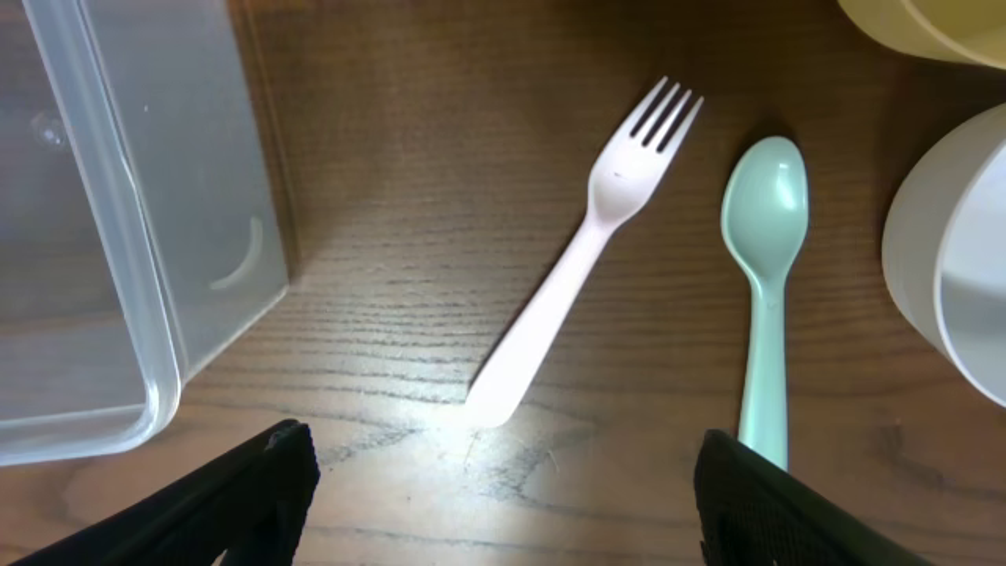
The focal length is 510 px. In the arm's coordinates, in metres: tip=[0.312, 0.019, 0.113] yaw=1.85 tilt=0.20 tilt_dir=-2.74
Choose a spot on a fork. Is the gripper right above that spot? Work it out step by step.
Fork: pixel (634, 159)
Spot straight below the gripper: (507, 294)
Offset right in the image ≈ 0.049 m
Offset up in the image ≈ 0.057 m
Image right, in the arm's axes = (cos(yaw), sin(yaw)) = (cos(1.85), sin(1.85)) = (-0.276, 0.961)
Image up, in the arm's axes = (-sin(yaw), cos(yaw)) = (-0.961, -0.276)
Move = offset right * image right + offset up * image up = 0.049 * (-0.276, 0.961) + 0.057 * (-0.961, -0.276) = (-0.068, 0.031) m
Goal = tip + move = (0.312, 0.019) + (-0.068, 0.031) = (0.244, 0.050) m
Distance to move = sqrt((-0.068)^2 + 0.031^2) = 0.075 m
Lined up (within 0.02 m)? 0.075 >= 0.02, so no
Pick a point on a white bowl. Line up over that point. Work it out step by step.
White bowl: pixel (945, 230)
Spot straight below the gripper: (507, 294)
Offset right in the image ≈ 0.139 m
Offset up in the image ≈ 0.036 m
Image right, in the arm's axes = (cos(yaw), sin(yaw)) = (cos(1.85), sin(1.85)) = (-0.276, 0.961)
Image up, in the arm's axes = (-sin(yaw), cos(yaw)) = (-0.961, -0.276)
Move = offset right * image right + offset up * image up = 0.139 * (-0.276, 0.961) + 0.036 * (-0.961, -0.276) = (-0.073, 0.124) m
Goal = tip + move = (0.312, 0.019) + (-0.073, 0.124) = (0.239, 0.143) m
Distance to move = sqrt((-0.073)^2 + 0.124^2) = 0.144 m
Already lined up (within 0.02 m)? 0.144 >= 0.02, so no
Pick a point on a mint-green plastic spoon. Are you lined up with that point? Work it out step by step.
Mint-green plastic spoon: pixel (766, 214)
Spot straight below the gripper: (507, 294)
Offset right in the image ≈ 0.100 m
Offset up in the image ≈ 0.037 m
Image right, in the arm's axes = (cos(yaw), sin(yaw)) = (cos(1.85), sin(1.85)) = (-0.276, 0.961)
Image up, in the arm's axes = (-sin(yaw), cos(yaw)) = (-0.961, -0.276)
Move = offset right * image right + offset up * image up = 0.100 * (-0.276, 0.961) + 0.037 * (-0.961, -0.276) = (-0.063, 0.086) m
Goal = tip + move = (0.312, 0.019) + (-0.063, 0.086) = (0.249, 0.105) m
Distance to move = sqrt((-0.063)^2 + 0.086^2) = 0.107 m
Lined up (within 0.02 m)? 0.107 >= 0.02, so no
